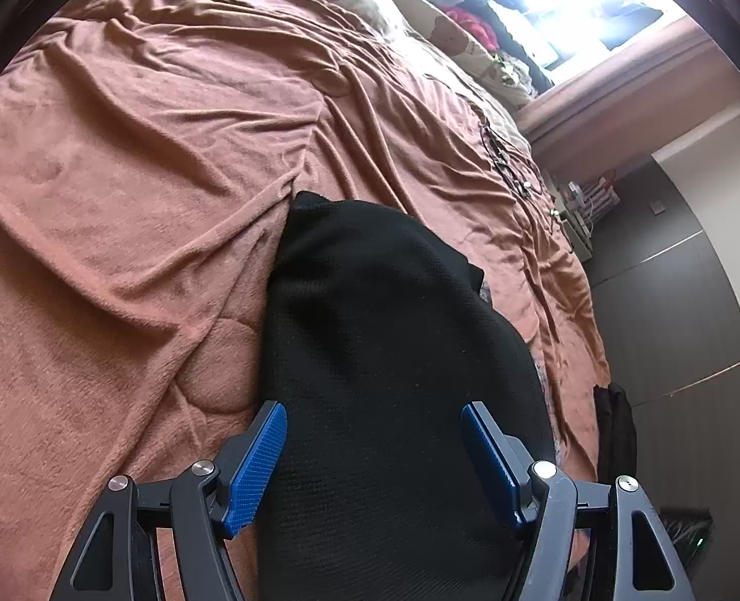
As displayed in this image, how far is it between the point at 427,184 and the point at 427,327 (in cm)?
25.5

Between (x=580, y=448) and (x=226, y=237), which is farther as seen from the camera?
(x=580, y=448)

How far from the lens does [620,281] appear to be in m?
1.281

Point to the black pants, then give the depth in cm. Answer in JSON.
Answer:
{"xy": [389, 336], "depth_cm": 18.2}

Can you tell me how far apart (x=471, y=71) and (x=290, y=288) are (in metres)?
1.598

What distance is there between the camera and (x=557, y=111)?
1.136 m

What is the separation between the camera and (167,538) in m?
0.090

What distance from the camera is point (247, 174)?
0.216 meters

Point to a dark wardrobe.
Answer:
[684, 326]

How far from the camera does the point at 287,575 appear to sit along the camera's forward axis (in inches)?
3.68

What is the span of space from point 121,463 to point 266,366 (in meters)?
0.092

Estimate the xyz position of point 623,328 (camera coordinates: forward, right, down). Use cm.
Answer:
(120.1, 128.0, 11.6)

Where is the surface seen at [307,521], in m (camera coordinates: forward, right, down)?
(0.110, -0.028, 0.096)

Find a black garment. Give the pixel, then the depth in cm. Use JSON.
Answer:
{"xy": [615, 428], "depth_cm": 42.3}

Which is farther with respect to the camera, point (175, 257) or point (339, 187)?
point (339, 187)

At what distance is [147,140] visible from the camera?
165 millimetres

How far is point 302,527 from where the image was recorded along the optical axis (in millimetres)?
107

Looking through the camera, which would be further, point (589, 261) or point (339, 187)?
point (589, 261)

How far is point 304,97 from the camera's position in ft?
0.993

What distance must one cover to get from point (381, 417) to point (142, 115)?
286 millimetres
